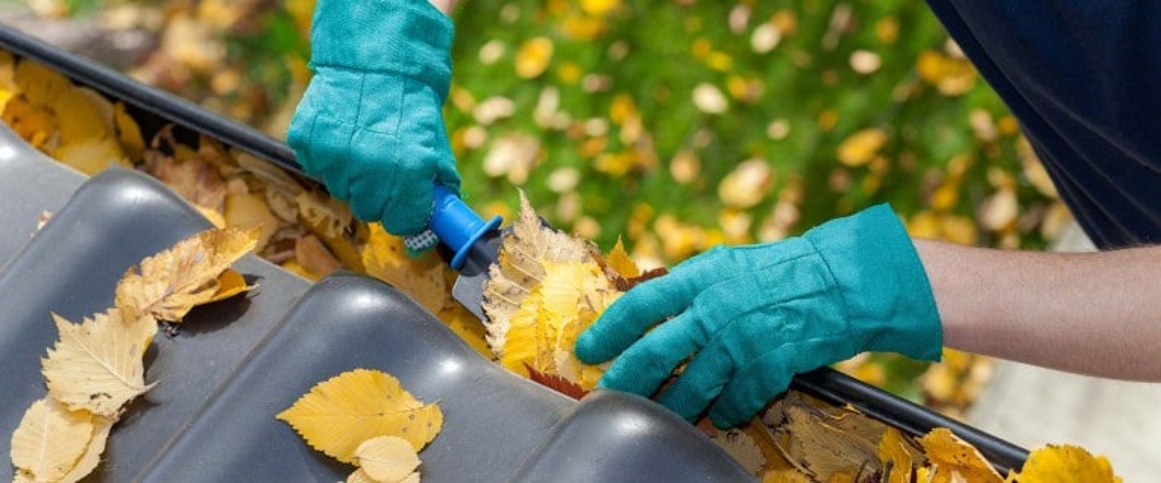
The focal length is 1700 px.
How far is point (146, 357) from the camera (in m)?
1.06
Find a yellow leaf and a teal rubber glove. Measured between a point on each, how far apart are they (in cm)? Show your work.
Yellow leaf: at (360, 413), depth ≈ 99.5 cm
Teal rubber glove: at (767, 318), depth ≈ 108.3 cm
Difference in the image plane ≈ 25.2 cm
Depth difference = 108.3 - 99.5 = 8.8 cm
Straight-line distance = √(difference in the image plane² + depth difference²) = √(25.2² + 8.8²) = 26.7 cm
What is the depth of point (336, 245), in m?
1.23
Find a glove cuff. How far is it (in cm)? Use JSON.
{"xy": [880, 283], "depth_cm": 109.4}
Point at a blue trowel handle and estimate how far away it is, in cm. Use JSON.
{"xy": [459, 225], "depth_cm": 115.1}
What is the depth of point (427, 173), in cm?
117.7
